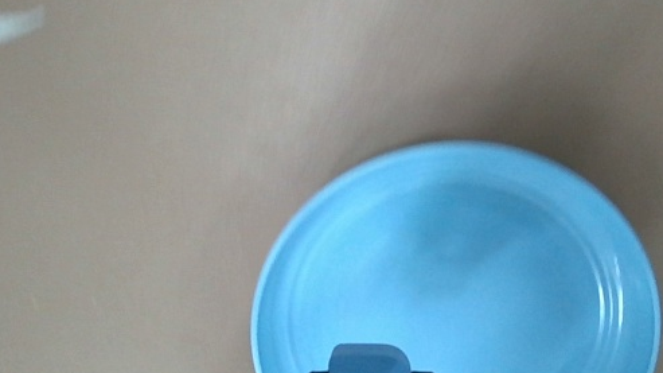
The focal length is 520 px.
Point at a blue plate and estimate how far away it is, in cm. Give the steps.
Position in the image: (474, 256)
Edges: (266, 261), (660, 329)
Span in the image = √((660 - 266)² + (329 - 261)²) = 400 px
True span ≈ 18.8 cm
Distance = focal length · true span / span in the image = 520 · 18.8 / 400 = 24.4 cm
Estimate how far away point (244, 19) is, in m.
0.241
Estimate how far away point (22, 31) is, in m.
0.243
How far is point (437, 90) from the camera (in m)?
0.248
